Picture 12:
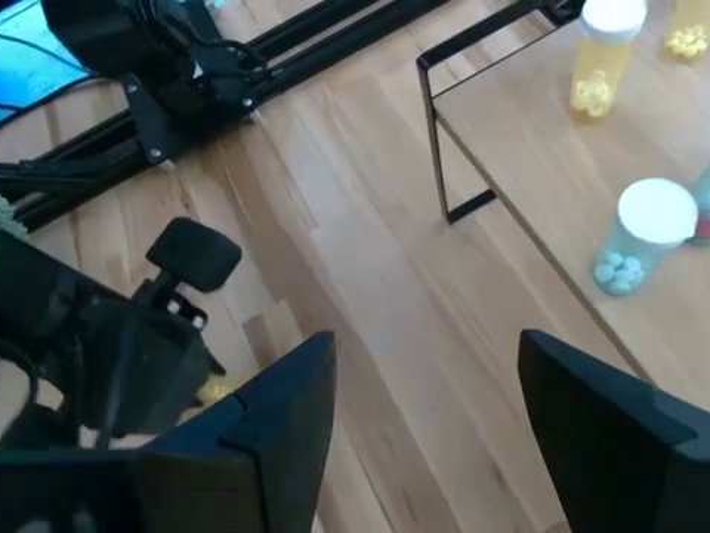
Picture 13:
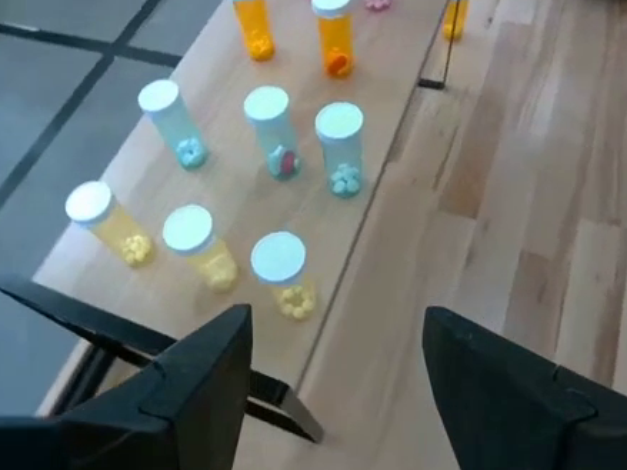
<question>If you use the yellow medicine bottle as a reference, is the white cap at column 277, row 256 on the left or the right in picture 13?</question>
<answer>Right</answer>
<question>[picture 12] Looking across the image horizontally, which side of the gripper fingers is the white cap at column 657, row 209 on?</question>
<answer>Right</answer>
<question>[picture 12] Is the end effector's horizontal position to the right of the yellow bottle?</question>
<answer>No</answer>
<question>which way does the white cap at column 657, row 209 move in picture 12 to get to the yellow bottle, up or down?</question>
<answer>Up</answer>
